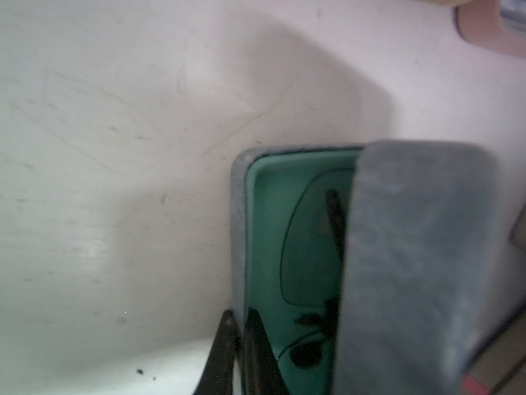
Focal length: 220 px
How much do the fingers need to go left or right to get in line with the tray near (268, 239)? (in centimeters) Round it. 1cm right.
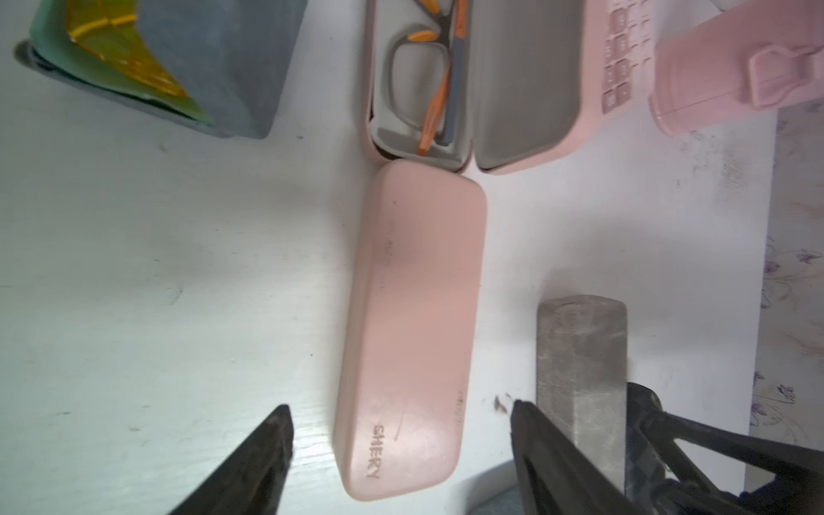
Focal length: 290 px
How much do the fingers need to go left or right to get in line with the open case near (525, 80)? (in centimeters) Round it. 6cm right.
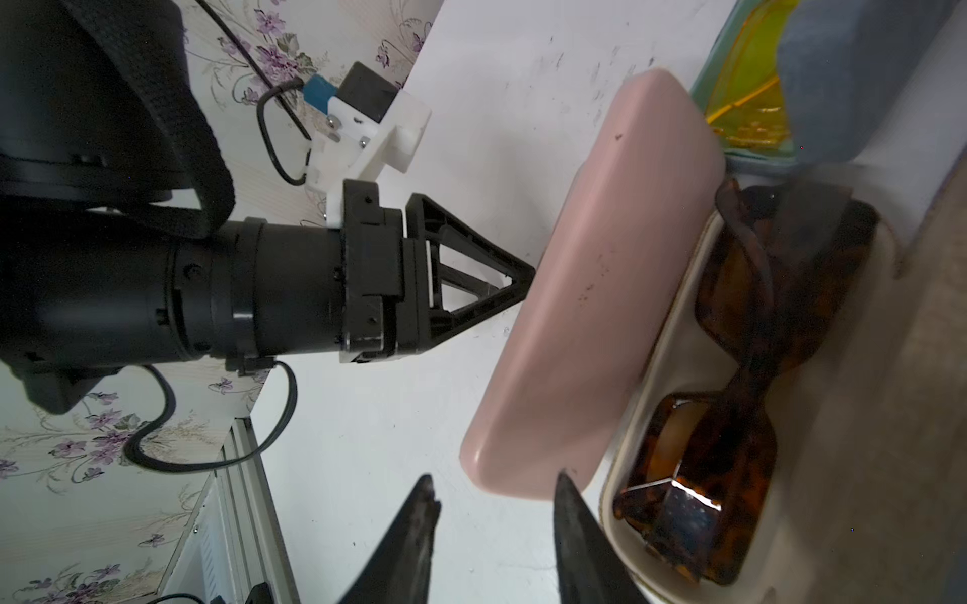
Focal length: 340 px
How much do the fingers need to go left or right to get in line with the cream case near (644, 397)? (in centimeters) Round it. 7cm right.
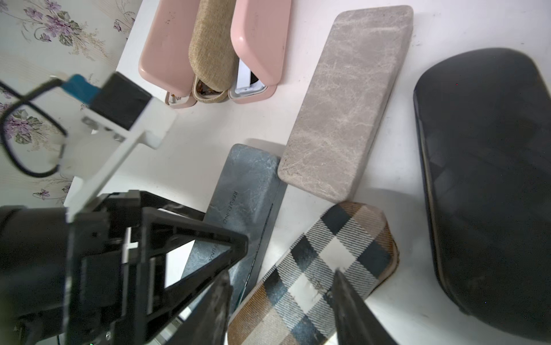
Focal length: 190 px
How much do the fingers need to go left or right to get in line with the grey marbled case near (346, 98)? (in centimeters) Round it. 6cm right.
